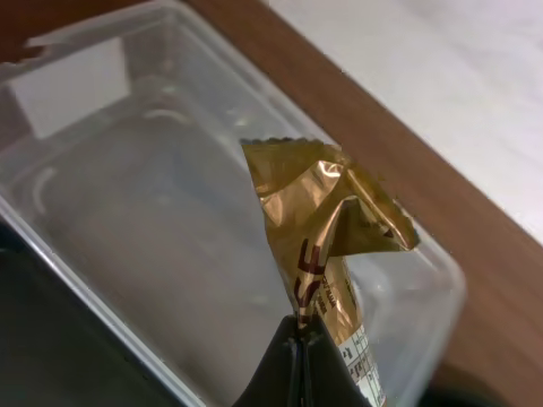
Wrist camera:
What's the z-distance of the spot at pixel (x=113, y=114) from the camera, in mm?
345mm
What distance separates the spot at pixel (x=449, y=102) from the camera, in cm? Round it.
40cm
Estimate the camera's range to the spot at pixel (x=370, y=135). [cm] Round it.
44cm
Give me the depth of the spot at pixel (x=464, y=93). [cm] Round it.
38cm
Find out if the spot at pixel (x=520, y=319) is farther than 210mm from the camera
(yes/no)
Yes
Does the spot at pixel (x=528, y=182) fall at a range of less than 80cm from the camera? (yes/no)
Yes
